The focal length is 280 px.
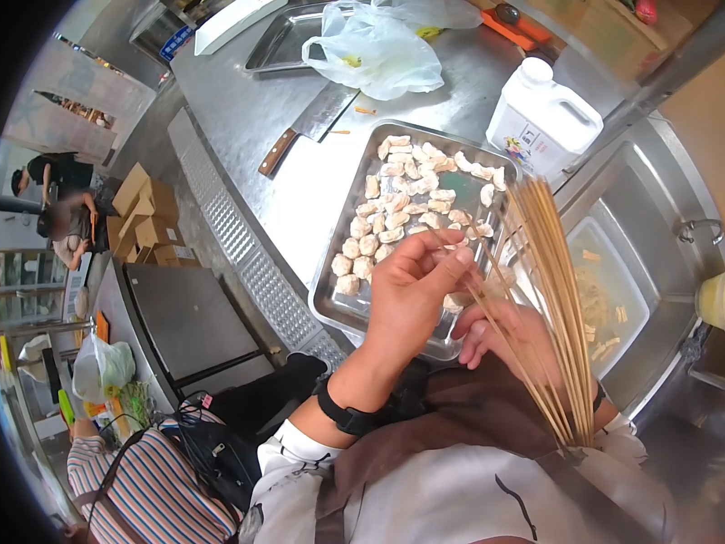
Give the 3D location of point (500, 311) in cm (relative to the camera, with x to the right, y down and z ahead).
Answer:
(12.6, 3.6, 23.4)

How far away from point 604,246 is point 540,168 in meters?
0.396

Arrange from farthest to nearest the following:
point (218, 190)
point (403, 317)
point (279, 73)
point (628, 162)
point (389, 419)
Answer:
point (218, 190) → point (279, 73) → point (628, 162) → point (389, 419) → point (403, 317)

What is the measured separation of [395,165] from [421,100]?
0.178 meters

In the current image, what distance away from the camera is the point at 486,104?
1.572 ft

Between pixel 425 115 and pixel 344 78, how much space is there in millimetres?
185

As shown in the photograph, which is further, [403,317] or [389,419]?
[389,419]

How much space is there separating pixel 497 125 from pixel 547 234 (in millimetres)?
293

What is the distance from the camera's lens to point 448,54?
501 millimetres

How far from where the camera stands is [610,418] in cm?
21.4

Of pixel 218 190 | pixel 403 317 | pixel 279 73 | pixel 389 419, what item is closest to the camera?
pixel 403 317

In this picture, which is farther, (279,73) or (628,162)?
(279,73)

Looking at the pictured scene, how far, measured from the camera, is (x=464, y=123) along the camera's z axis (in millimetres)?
485

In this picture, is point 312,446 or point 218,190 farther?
point 218,190

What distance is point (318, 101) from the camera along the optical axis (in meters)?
0.553

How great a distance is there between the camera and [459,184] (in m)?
0.488

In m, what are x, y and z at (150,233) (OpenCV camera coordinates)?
(-1.450, -0.255, 1.468)

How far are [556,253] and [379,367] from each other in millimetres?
185

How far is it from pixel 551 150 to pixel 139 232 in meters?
2.126

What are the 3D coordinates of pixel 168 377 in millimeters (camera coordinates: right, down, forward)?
(-743, 380, 804)

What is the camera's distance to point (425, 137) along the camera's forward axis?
49.6 cm

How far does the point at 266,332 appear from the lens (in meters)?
1.616

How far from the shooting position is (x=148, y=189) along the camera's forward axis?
152.3 centimetres
